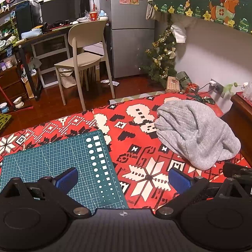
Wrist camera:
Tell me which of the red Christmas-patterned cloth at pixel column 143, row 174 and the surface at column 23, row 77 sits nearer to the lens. It looks like the red Christmas-patterned cloth at pixel column 143, row 174 is nearer.
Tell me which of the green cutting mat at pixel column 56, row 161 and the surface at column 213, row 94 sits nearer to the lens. It looks like the green cutting mat at pixel column 56, row 161 is nearer.
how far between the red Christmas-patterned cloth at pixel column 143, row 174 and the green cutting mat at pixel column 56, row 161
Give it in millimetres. About 194 mm, straight-line.
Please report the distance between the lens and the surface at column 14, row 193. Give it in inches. Looks like 2.7 in.
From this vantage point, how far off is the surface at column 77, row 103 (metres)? Around 1.346 m.
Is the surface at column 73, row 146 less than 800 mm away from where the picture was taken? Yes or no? yes
